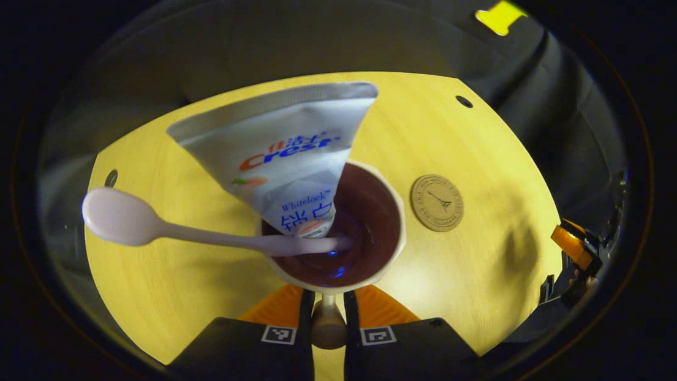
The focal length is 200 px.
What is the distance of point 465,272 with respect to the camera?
20.9 cm

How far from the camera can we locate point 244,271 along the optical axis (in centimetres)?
18.3

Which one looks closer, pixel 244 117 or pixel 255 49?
pixel 244 117

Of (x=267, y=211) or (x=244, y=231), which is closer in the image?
(x=267, y=211)

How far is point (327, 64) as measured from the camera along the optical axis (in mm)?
302

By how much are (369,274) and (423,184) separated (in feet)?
0.671

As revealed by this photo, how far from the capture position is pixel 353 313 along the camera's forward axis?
0.266ft

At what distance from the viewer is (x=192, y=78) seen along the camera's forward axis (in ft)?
0.657

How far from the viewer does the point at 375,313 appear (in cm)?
8.1

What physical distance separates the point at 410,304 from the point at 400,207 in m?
0.178

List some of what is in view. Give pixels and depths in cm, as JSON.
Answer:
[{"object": "table", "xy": [479, 272], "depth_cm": 20.8}, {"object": "short stub handle", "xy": [328, 327], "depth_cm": 7.6}]

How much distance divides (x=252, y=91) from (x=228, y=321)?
0.389m

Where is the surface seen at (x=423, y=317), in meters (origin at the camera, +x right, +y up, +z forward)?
(0.108, -0.179, 0.179)

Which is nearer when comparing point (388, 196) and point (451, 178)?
point (388, 196)

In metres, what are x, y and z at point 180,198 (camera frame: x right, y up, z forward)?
(-0.214, -0.012, 0.203)

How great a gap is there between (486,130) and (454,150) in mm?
163

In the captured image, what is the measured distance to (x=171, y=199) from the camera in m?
0.199

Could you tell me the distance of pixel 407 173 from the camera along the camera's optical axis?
0.266 metres
